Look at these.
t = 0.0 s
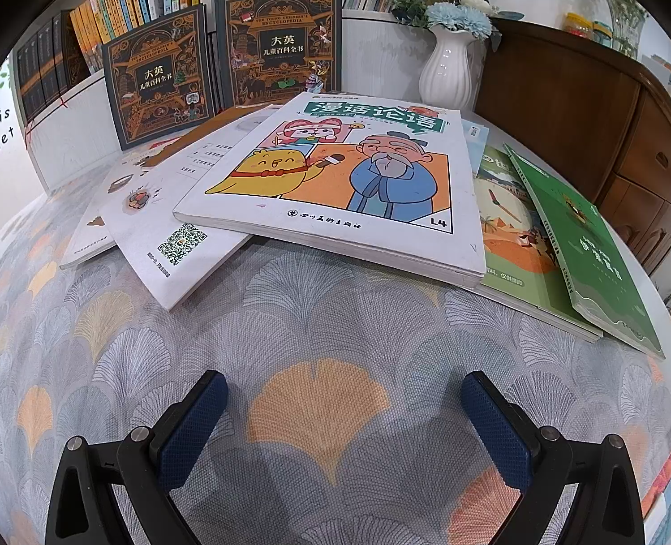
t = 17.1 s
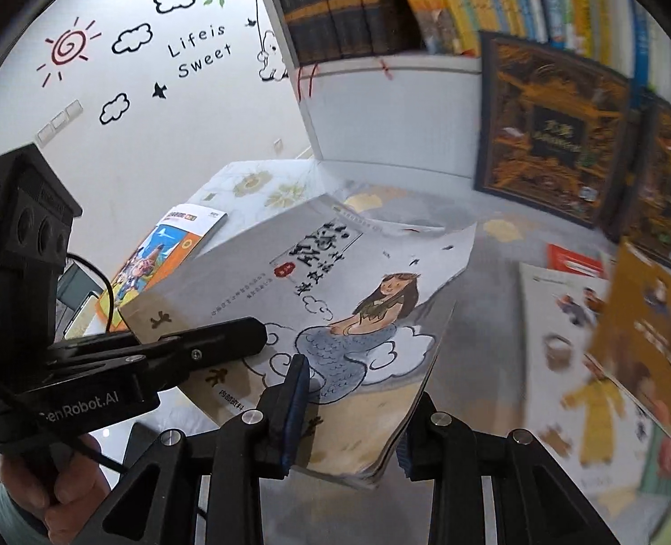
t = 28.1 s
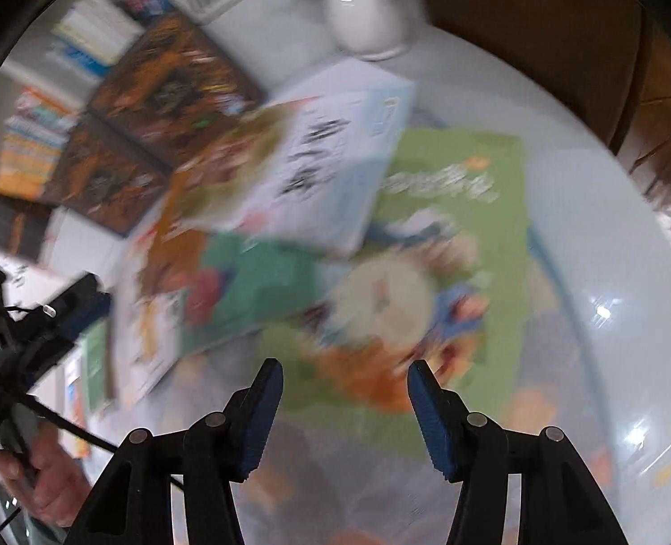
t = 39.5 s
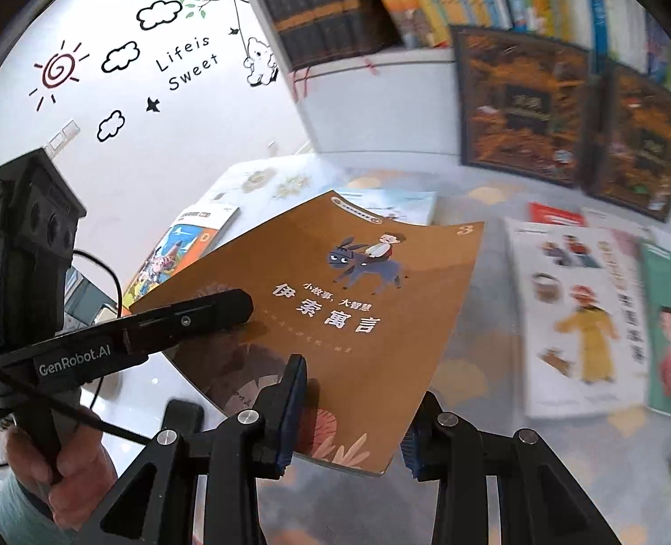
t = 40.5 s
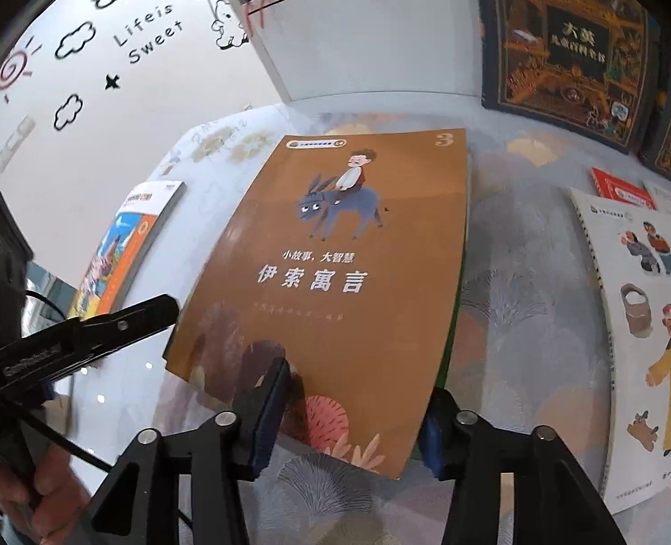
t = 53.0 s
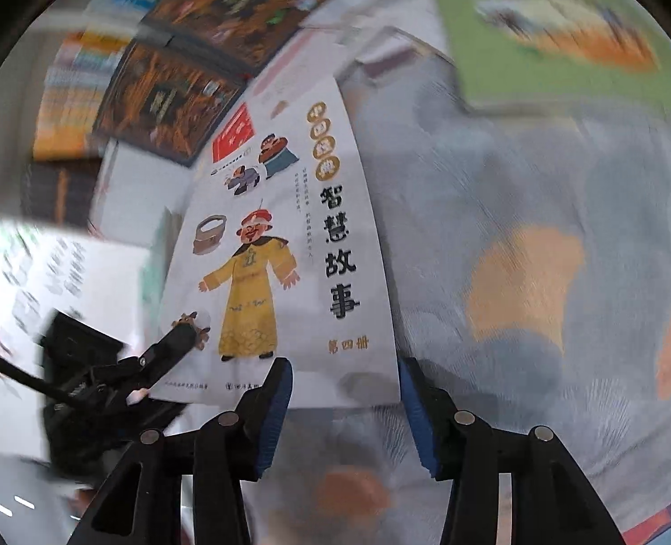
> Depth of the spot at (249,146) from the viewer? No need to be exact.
26 cm
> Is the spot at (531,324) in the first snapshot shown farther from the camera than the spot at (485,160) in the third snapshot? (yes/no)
no
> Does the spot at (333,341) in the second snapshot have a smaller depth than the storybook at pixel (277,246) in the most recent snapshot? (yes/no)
yes
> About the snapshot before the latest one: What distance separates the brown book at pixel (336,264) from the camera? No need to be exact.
15 cm
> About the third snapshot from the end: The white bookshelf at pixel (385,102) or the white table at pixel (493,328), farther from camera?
the white bookshelf
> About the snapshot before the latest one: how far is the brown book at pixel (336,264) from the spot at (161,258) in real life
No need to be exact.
24 cm
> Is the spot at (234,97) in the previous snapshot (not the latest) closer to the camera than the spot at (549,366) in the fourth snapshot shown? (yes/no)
no
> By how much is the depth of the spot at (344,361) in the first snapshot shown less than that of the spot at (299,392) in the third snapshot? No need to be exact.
7 cm
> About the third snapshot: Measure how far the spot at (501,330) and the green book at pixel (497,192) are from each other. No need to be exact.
9 cm
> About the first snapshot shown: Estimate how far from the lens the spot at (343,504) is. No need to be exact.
7 cm
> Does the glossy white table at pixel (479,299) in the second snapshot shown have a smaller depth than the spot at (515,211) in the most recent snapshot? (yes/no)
no
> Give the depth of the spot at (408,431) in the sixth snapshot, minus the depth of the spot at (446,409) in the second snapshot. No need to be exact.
-7 cm
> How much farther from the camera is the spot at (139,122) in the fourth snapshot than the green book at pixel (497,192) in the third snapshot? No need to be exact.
82 cm
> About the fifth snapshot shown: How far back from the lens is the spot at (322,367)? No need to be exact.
12 cm
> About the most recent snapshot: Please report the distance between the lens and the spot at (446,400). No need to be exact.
8 cm
